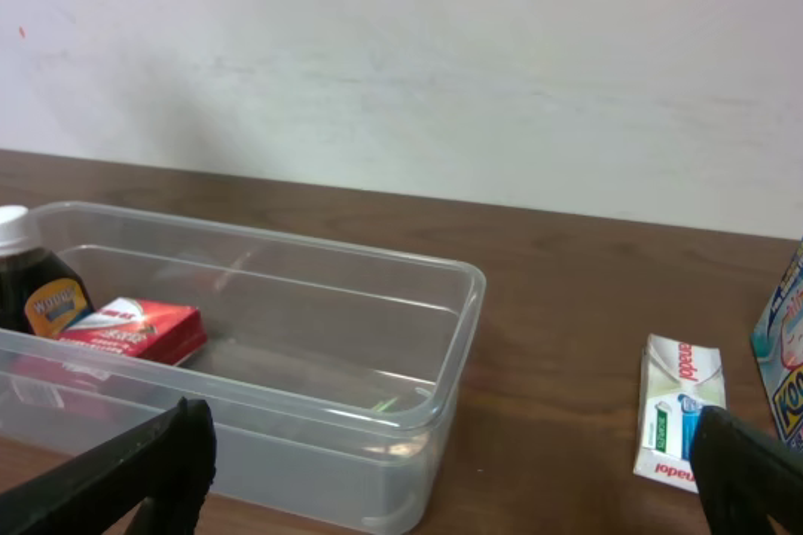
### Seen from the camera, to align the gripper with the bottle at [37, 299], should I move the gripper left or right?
left

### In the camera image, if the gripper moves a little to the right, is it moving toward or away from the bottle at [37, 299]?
away from

